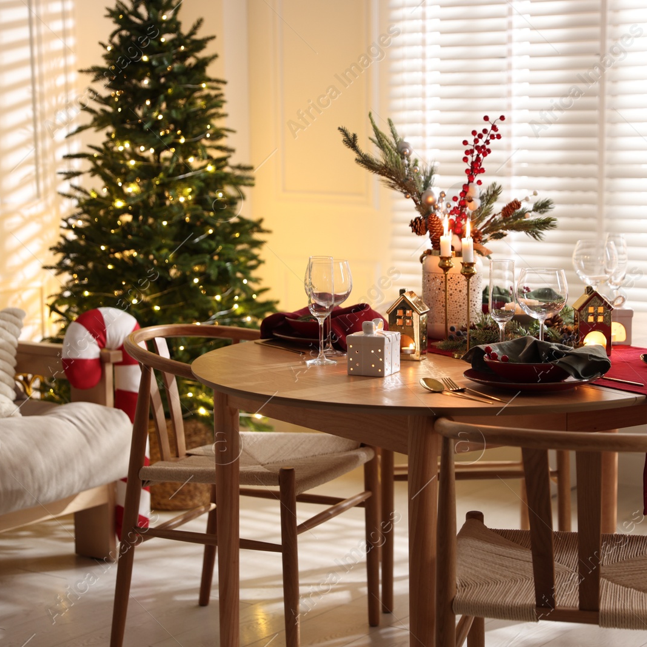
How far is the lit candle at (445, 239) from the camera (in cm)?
220.5
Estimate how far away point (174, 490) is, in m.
3.50
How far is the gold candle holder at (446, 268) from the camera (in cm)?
221.3
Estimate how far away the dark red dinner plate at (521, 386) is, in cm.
176.1
